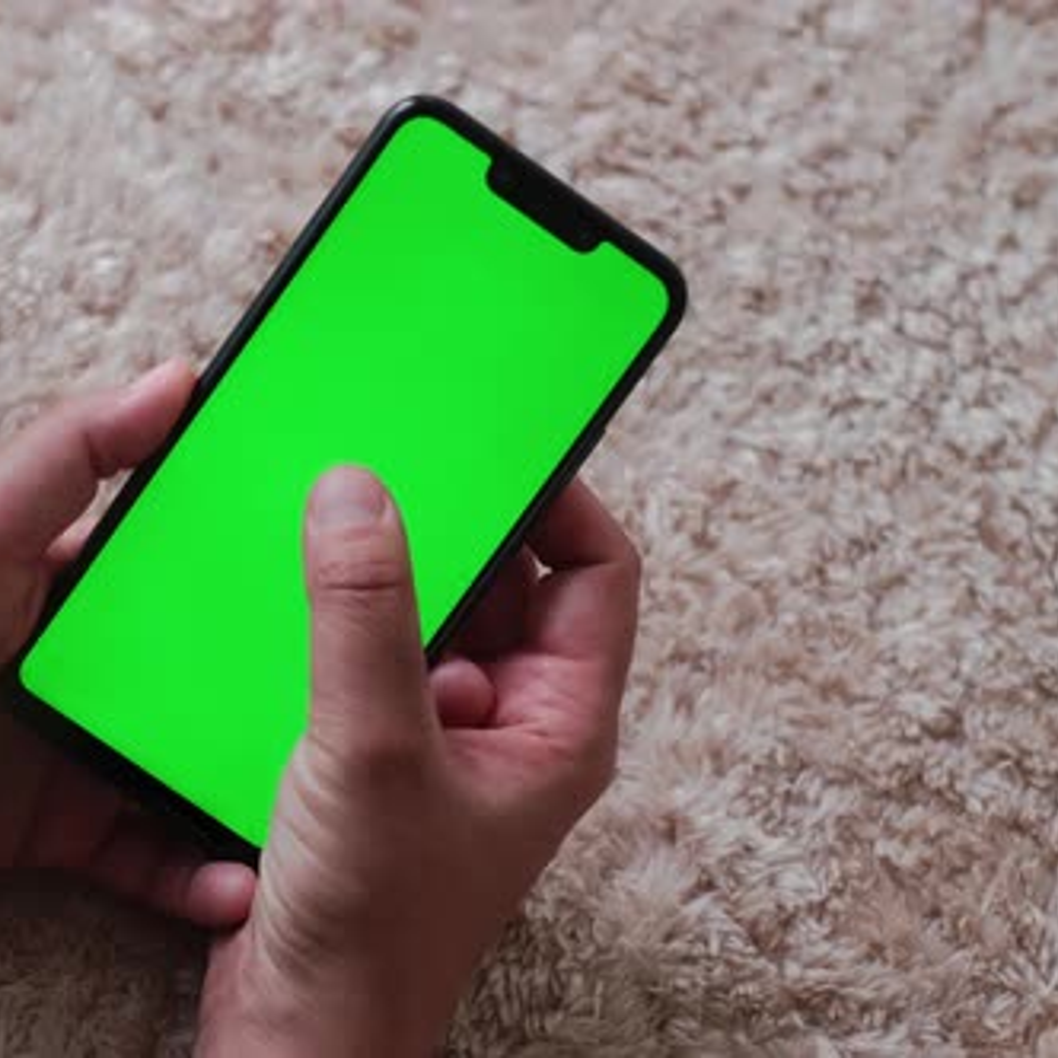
Q1. Tell me how wide the smartphone is.
A1. Around 0.068 meters.

Q2. How far from the smartphone near (310,384) is the phone notch near (543,202)?
A2. Around 0.056 meters.

Q3. What's the distance from my viewpoint to the phone notch?
A3. Around 0.448 meters.

Q4. how long the phone notch in real life
A4. Around 0.026 meters.

Q5. Sanity check: how long is the smartphone really?
A5. Around 0.144 meters.

